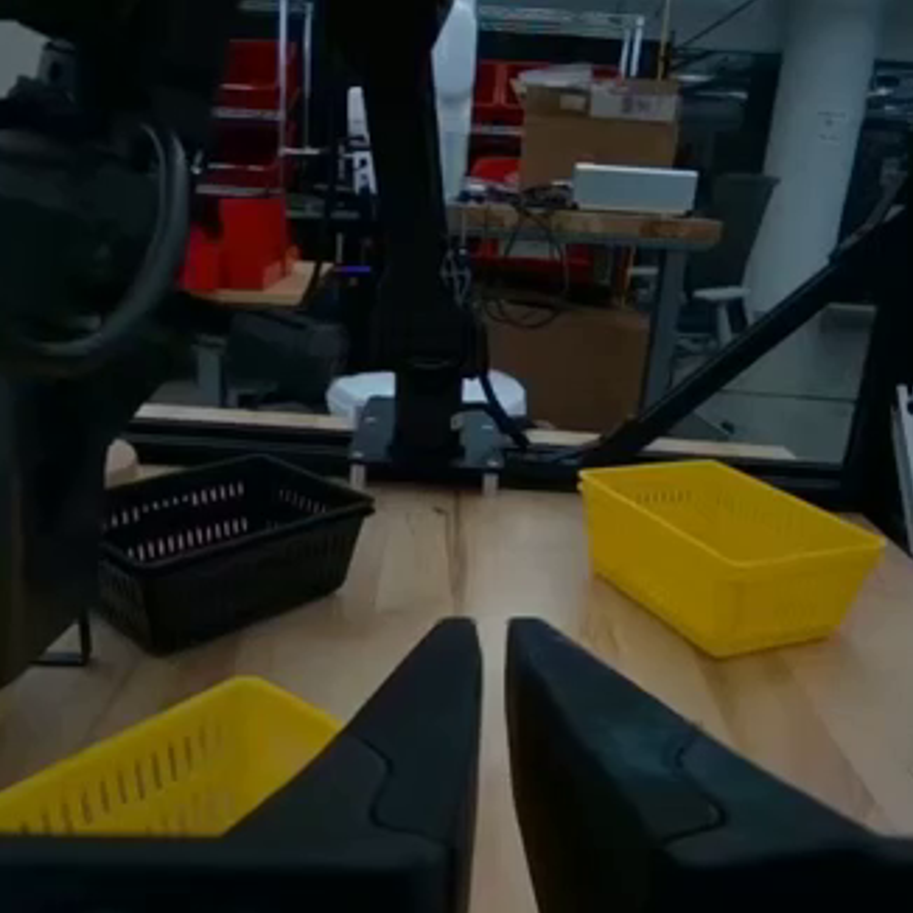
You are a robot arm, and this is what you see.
Question: What advance is still needed to bring the fingertips level with the yellow basket at (771, 567)?
Answer: Still 35.1 centimeters.

Question: How far laterally do the gripper fingers have to travel to be aligned with the yellow basket at (771, 567)?
Answer: Around 17.7 centimeters right.

